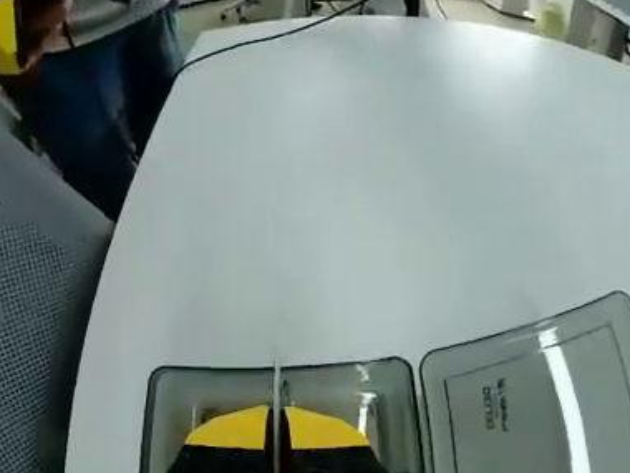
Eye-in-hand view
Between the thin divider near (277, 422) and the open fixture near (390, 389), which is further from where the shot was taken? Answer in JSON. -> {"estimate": "open fixture"}
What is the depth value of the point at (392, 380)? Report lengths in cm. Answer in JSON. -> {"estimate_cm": 13.6}
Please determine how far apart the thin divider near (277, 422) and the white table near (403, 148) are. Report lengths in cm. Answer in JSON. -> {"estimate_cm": 25.8}
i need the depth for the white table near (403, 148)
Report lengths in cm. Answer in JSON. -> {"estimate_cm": 30.0}
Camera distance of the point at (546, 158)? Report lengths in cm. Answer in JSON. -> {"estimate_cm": 29.9}
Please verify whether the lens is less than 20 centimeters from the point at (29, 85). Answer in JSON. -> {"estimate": false}
